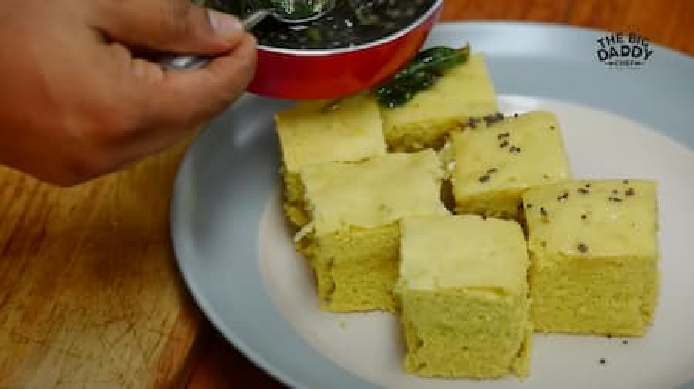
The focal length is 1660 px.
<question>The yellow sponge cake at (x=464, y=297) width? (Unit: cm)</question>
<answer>4.3</answer>
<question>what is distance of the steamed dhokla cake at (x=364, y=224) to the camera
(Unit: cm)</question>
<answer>57.8</answer>
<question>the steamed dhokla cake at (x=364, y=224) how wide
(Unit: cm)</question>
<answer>3.8</answer>
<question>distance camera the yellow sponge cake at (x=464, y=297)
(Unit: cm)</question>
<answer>54.7</answer>
